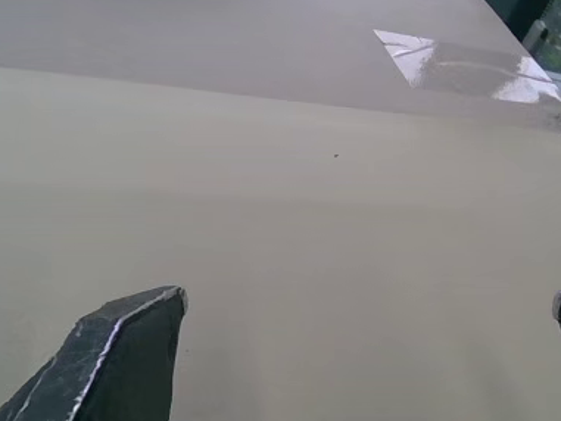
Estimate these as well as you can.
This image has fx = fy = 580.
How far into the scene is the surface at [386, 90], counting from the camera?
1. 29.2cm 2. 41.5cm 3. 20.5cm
1
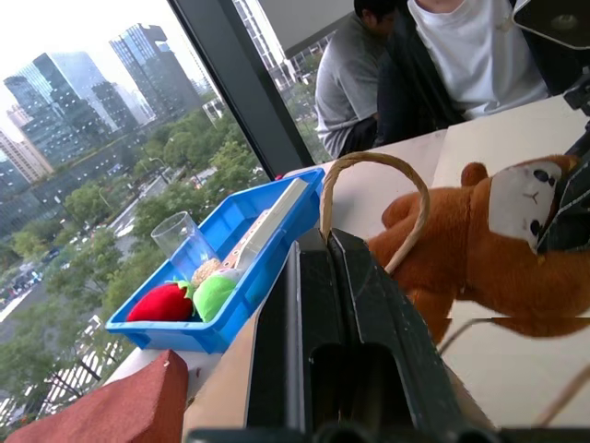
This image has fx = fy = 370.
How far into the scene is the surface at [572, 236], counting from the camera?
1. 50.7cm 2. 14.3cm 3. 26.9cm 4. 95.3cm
2
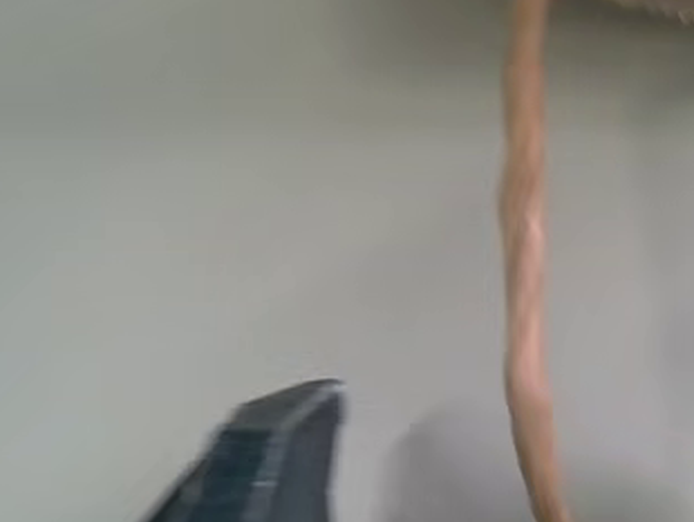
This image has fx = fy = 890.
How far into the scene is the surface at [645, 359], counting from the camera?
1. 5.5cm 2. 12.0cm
2
